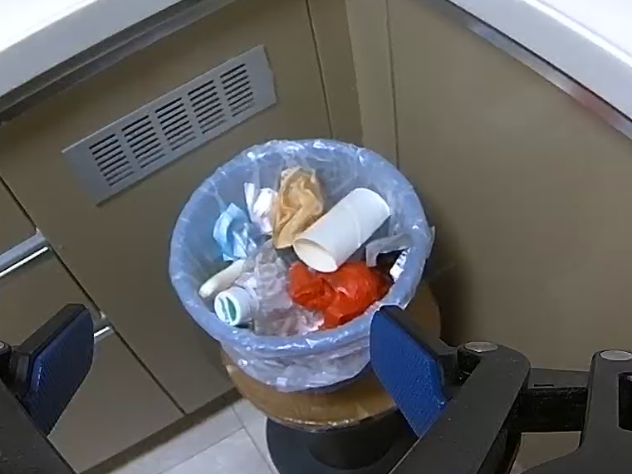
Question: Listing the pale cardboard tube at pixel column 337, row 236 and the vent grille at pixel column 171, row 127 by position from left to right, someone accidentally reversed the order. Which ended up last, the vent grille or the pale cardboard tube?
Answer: The vent grille

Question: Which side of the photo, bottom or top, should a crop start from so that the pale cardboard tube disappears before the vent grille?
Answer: Bottom

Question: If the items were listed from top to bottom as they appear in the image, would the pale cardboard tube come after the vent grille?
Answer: Yes

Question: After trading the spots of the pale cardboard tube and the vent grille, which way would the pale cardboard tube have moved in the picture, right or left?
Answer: Left

